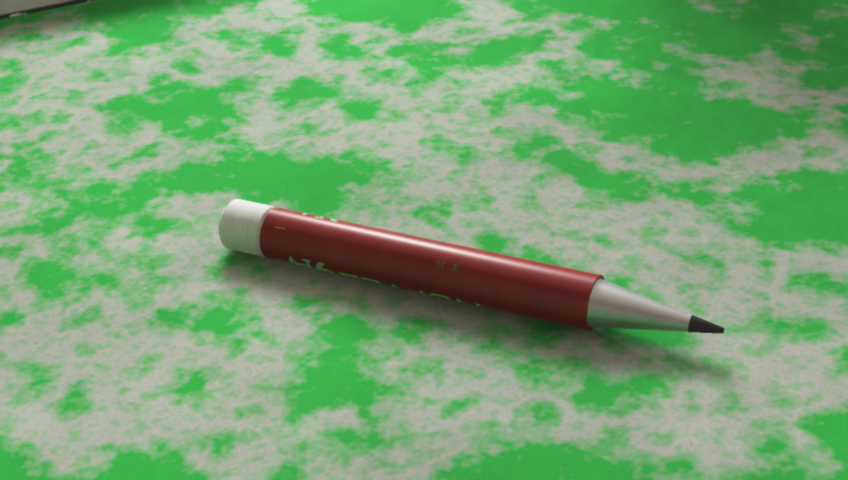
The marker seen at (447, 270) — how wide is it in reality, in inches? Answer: 0.5 inches.
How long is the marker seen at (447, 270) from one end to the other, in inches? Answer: 5.2 inches.
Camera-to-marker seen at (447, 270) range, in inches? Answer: 12.7 inches.
